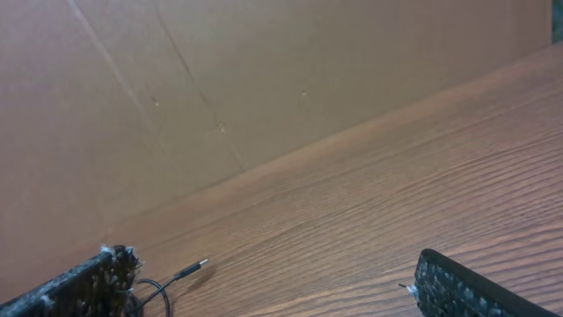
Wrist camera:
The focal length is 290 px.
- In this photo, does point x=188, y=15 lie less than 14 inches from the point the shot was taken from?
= No.
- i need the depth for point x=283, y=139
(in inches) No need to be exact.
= 25
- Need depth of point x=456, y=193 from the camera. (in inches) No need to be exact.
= 13
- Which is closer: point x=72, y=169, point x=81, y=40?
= point x=81, y=40
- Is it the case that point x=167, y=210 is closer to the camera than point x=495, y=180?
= No.
